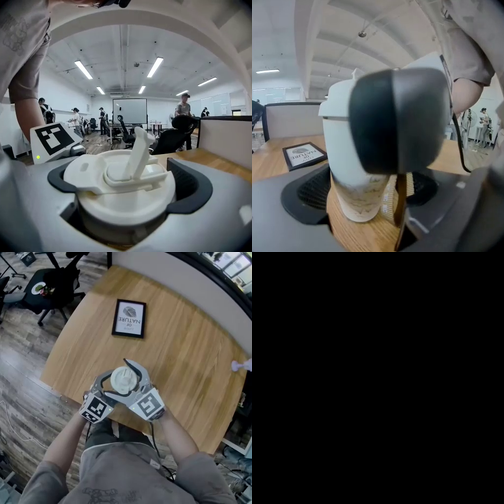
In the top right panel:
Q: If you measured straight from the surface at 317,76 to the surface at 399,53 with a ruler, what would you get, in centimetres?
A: It's about 530.7 cm.
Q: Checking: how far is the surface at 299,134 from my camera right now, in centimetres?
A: I'd estimate 44.1 cm.
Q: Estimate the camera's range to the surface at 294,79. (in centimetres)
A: It's roughly 272.4 cm from the lens.
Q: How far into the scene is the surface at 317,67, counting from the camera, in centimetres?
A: 325.4 cm.
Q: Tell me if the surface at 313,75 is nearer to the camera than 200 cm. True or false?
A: False.
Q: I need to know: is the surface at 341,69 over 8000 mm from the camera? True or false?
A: False.
